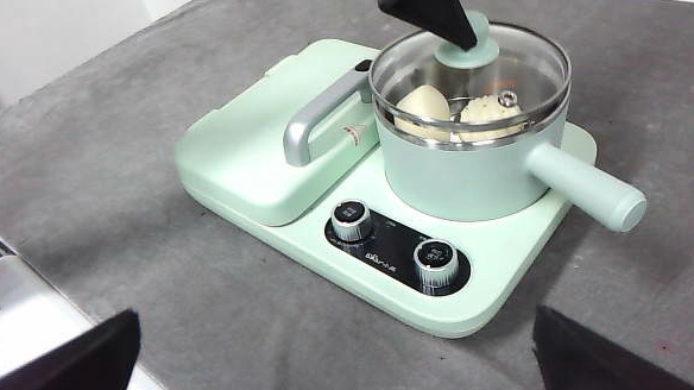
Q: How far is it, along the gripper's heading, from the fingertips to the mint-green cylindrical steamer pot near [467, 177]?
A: roughly 11.3 inches
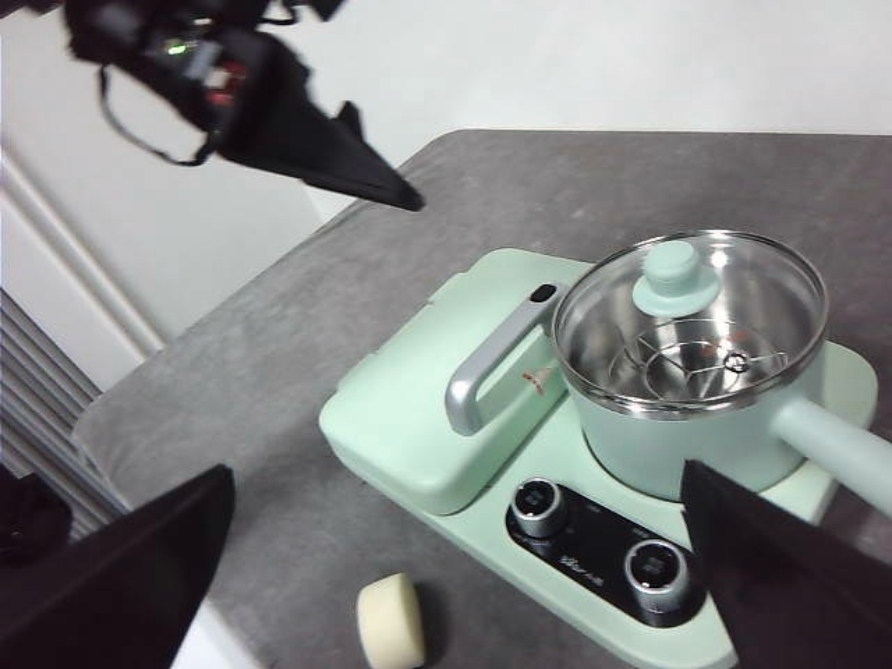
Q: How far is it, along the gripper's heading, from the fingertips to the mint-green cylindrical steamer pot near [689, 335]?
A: roughly 9.8 inches
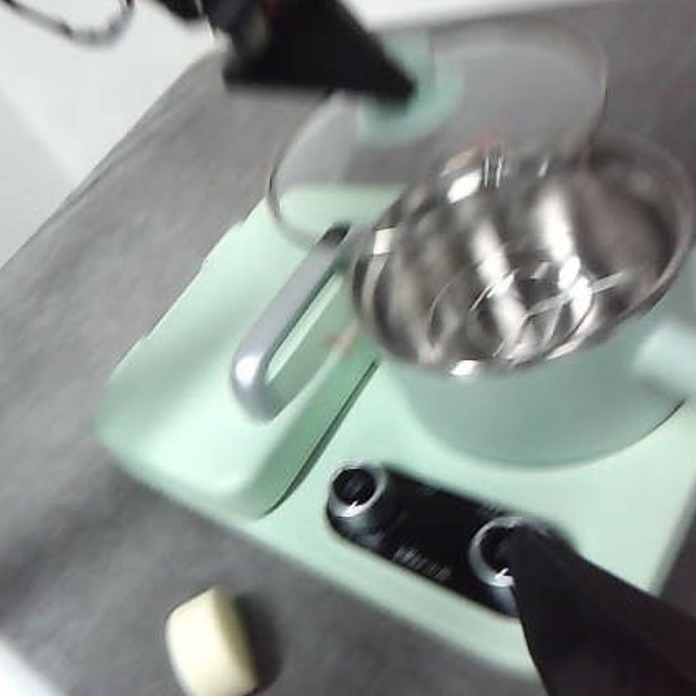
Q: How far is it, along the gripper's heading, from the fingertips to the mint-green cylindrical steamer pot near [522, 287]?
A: roughly 9.5 inches
